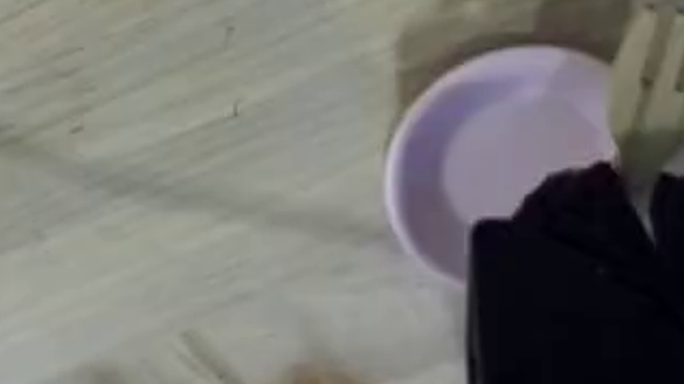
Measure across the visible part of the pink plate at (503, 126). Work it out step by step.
Actual span ≈ 7.2 cm
Edge pixels: (394, 228), (594, 60)
Span in the image = √((594 - 394)² + (228 - 60)²) = 261 px
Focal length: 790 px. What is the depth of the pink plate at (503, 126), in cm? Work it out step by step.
Distance from the camera = focal length × actual span / span in the image = 790 × 7.2 / 261 = 21.8 cm
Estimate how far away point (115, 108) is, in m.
0.208
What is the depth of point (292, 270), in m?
0.236
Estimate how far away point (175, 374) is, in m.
0.248
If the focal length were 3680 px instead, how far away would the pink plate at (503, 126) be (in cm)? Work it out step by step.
Distance from the camera = focal length × actual span / span in the image = 3680 × 7.2 / 261 = 101.5 cm
